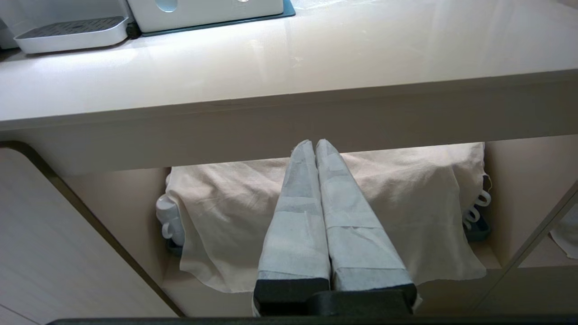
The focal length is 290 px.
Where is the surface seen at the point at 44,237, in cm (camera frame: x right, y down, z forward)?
(-44.1, 12.8, 51.8)

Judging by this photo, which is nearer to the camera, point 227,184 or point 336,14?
point 336,14

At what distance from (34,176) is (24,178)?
14mm

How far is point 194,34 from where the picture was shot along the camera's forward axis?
531 millimetres

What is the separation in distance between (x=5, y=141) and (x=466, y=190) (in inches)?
31.66

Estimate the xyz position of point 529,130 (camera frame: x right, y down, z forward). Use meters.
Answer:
(0.319, -0.048, 0.389)

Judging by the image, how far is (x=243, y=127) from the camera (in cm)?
37.3

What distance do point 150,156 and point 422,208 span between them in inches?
21.49

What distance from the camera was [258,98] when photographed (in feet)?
1.124

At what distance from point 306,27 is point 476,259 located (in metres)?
0.626

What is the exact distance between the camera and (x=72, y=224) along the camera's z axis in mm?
495

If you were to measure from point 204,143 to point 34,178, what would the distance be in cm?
25.6

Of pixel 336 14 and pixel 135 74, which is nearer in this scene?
pixel 135 74

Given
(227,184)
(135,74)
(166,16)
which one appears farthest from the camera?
(227,184)

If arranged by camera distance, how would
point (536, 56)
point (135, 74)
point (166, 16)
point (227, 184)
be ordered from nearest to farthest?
point (536, 56) → point (135, 74) → point (166, 16) → point (227, 184)

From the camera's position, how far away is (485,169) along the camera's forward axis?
0.686 metres

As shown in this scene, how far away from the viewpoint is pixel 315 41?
45.2 centimetres

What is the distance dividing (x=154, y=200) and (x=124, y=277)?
176mm

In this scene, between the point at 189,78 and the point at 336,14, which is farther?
the point at 336,14

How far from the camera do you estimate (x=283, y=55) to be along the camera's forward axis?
422 mm

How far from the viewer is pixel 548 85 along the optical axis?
33.9 centimetres

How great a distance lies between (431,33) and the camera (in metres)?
0.432

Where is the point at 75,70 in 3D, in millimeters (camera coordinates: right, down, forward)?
(-342, -153, 460)
